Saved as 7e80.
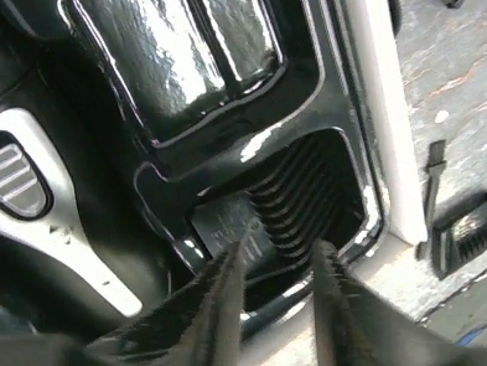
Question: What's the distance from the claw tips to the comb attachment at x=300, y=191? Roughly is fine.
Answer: Roughly 0.02 m

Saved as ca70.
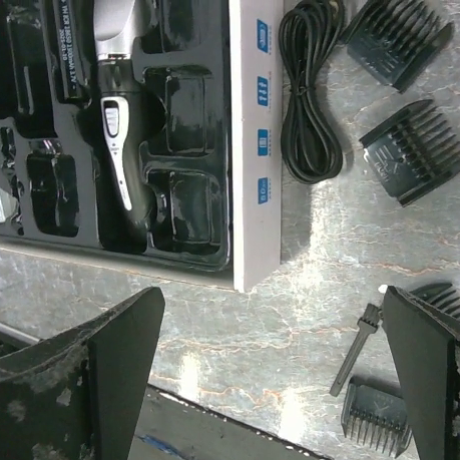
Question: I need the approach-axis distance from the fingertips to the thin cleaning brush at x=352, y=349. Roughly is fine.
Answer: Roughly 0.04 m

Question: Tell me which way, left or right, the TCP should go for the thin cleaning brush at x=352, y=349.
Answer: Right

